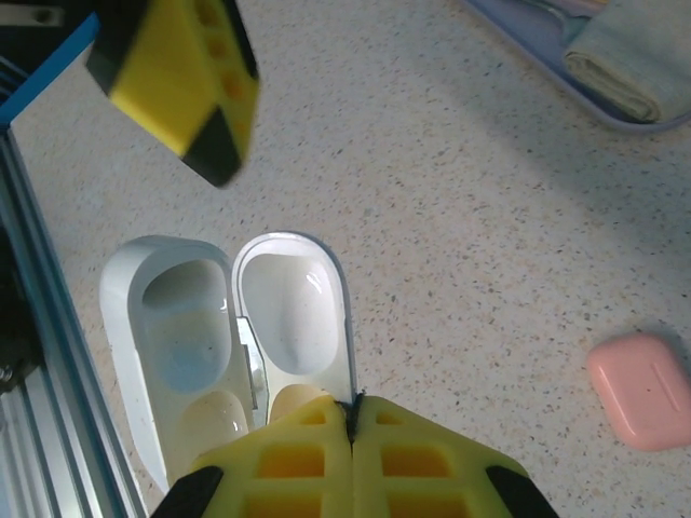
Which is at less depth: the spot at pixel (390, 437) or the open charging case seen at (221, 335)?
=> the spot at pixel (390, 437)
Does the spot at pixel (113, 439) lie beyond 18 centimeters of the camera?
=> yes
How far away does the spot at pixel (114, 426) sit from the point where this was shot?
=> 36.1 centimeters
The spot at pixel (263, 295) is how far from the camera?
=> 8.4 centimeters
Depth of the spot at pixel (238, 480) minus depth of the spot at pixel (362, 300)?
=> -25.5 centimeters
